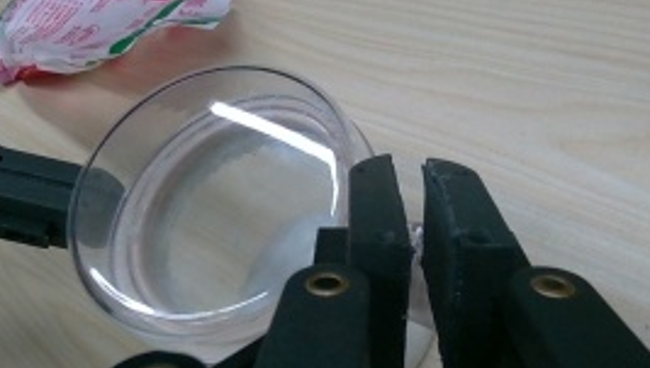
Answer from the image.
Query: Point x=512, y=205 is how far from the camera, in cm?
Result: 21.5
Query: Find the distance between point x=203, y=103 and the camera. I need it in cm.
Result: 16.4
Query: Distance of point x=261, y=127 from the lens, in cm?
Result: 16.0
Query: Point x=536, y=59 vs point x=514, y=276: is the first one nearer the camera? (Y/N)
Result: N
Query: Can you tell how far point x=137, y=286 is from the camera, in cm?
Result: 13.5
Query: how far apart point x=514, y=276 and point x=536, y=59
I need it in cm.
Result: 20.4
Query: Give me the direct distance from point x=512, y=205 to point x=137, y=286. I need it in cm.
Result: 14.9
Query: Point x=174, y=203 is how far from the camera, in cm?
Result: 15.7
